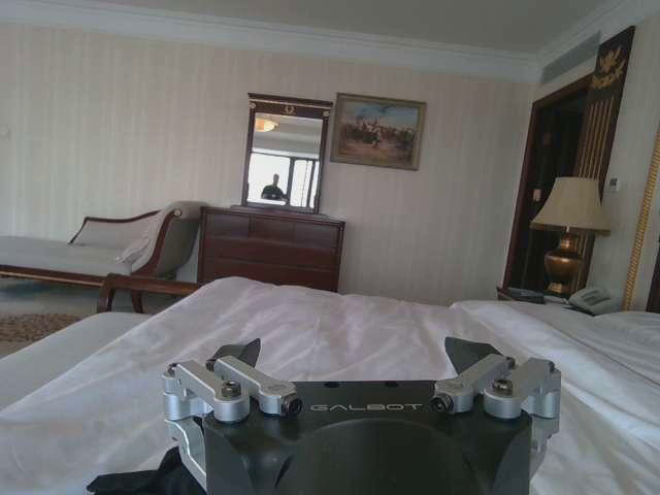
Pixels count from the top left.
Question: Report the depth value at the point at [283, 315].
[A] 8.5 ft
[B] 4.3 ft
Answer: [B]

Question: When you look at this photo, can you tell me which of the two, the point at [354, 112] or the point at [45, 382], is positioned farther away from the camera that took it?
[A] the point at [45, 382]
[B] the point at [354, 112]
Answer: [B]

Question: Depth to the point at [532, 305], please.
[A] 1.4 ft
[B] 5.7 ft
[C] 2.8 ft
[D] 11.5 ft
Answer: [B]

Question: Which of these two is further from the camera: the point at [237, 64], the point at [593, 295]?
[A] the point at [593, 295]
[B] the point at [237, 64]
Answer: [B]

